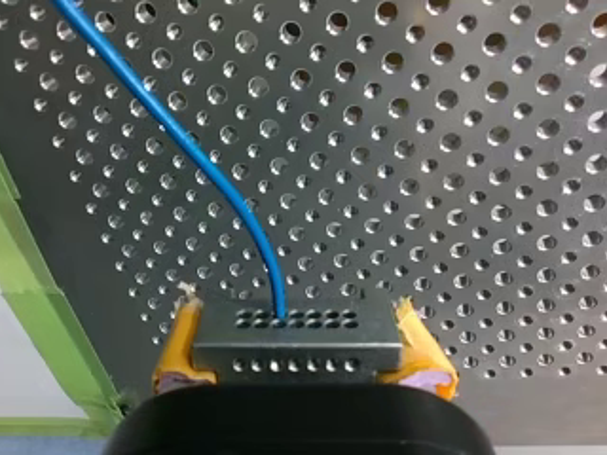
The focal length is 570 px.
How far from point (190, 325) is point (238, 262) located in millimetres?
185

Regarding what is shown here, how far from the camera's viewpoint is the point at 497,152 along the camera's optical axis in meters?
0.26

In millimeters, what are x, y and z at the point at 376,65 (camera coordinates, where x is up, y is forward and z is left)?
(69, 246, -31)

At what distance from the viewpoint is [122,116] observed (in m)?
0.28

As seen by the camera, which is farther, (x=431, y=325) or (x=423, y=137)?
(x=431, y=325)

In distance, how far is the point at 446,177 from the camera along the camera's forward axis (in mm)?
270

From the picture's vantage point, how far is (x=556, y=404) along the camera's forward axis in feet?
1.12

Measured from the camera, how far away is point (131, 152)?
0.29m

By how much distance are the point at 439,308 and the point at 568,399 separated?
0.333 feet

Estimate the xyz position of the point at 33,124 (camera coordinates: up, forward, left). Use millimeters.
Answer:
(52, 287, 136)

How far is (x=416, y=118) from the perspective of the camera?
0.26 metres

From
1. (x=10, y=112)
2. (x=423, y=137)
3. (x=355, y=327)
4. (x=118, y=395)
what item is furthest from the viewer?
(x=118, y=395)

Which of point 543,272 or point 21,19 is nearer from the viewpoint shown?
point 21,19

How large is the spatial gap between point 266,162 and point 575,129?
0.452 ft

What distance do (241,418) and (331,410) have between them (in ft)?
0.04

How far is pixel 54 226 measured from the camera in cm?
32.3

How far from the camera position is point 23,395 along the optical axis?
0.43m

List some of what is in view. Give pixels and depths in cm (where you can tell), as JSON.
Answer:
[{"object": "blue cable", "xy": [202, 162]}, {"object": "dark grey connector", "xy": [296, 357], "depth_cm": 12.0}]
